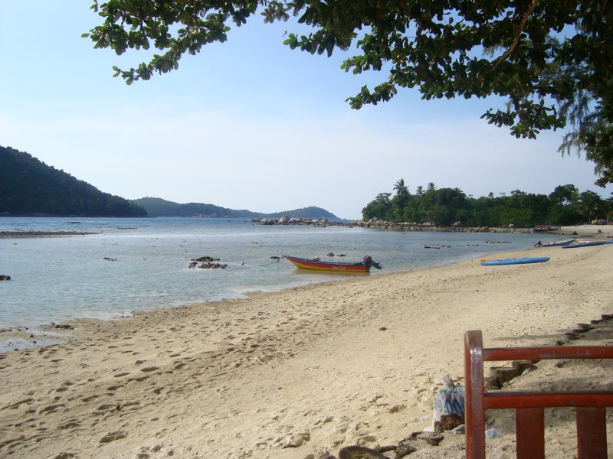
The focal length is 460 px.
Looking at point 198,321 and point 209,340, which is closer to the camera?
point 209,340

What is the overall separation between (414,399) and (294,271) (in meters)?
20.5

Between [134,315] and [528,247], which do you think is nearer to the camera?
[134,315]

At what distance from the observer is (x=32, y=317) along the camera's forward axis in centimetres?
1295

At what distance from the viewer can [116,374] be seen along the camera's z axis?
7238 millimetres

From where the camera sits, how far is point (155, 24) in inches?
222

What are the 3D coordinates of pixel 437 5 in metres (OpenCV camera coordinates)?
(1.45, -2.47, 5.02)

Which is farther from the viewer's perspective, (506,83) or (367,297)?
(367,297)

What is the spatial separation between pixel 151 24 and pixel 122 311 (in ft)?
34.4

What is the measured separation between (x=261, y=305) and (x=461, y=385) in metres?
9.48

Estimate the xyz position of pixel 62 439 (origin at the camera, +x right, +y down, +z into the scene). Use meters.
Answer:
(-2.76, 2.38, 5.15)

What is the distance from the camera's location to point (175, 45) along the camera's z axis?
19.6ft

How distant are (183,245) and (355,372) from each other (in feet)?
141

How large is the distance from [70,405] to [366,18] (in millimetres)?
6150

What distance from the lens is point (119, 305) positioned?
15.0 meters

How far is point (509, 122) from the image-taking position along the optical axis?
24.4 feet

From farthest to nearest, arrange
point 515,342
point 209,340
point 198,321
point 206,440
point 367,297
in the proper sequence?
point 367,297 > point 198,321 > point 209,340 > point 515,342 > point 206,440

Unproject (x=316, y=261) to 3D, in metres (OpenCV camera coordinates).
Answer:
(0.54, 1.78, 25.55)

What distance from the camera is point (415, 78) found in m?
6.59

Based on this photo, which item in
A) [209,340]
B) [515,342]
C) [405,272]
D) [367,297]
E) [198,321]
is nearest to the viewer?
[515,342]

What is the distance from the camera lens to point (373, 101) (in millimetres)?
6844

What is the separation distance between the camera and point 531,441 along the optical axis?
220 centimetres

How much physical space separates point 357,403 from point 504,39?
207 inches
